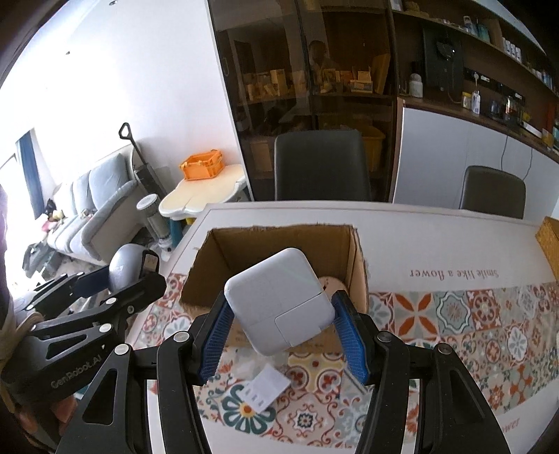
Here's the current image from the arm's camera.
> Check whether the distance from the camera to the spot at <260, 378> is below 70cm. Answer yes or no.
yes
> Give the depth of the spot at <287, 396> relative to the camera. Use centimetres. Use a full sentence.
The spot at <287, 396> is at a depth of 27cm.
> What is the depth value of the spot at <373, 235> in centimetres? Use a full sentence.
The distance between the lens and the spot at <373, 235> is 49cm.
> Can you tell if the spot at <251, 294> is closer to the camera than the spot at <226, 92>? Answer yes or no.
yes
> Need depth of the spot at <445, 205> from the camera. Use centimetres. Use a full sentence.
The picture puts the spot at <445, 205> at a depth of 93cm.
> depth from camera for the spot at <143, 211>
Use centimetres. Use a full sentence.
The spot at <143, 211> has a depth from the camera of 130cm.
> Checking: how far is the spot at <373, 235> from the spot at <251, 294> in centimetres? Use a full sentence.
distance from the spot at <373, 235> to the spot at <251, 294> is roughly 46cm
